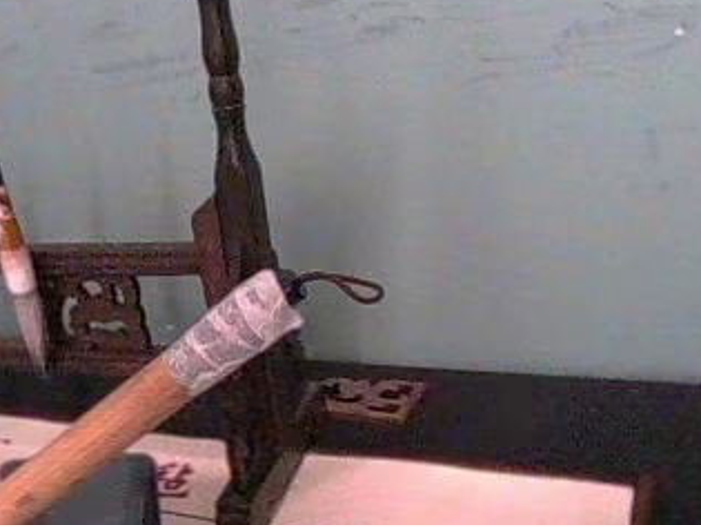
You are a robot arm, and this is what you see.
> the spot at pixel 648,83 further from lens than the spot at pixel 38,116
no
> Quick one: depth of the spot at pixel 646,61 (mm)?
~367 mm
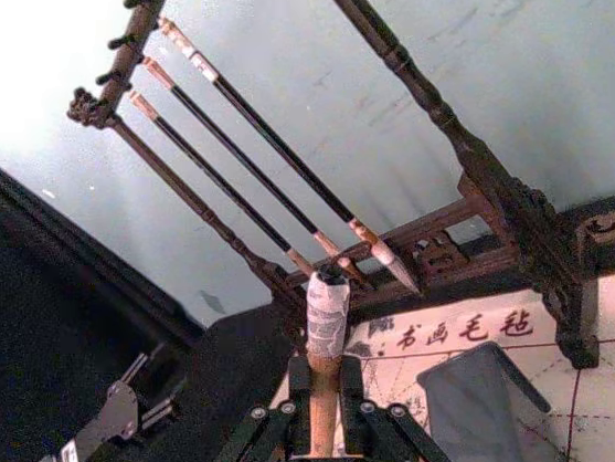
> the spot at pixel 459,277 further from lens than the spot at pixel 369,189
no
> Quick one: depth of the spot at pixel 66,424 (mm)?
~880 mm
